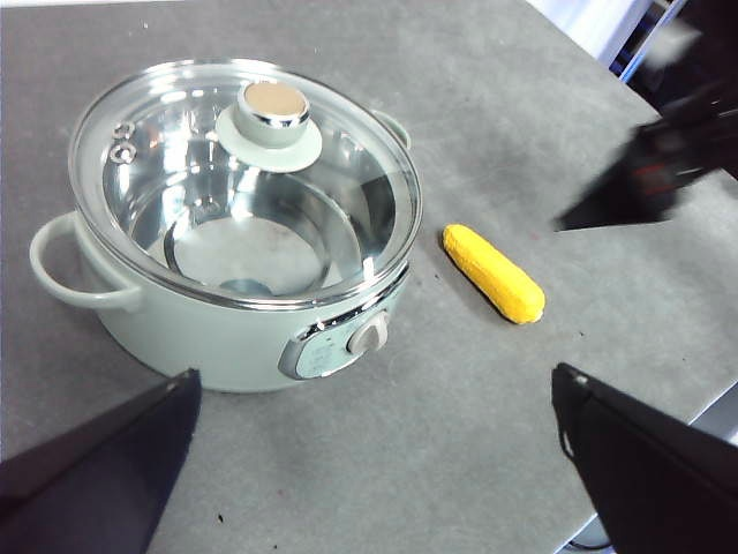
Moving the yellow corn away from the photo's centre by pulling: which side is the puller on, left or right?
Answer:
right
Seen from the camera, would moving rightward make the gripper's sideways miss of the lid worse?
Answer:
yes
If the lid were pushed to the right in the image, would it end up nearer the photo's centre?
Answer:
yes
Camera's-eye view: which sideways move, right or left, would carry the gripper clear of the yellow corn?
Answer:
left
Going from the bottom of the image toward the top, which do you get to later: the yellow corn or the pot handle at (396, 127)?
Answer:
the pot handle
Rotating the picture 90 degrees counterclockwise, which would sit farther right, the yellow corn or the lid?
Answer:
the yellow corn
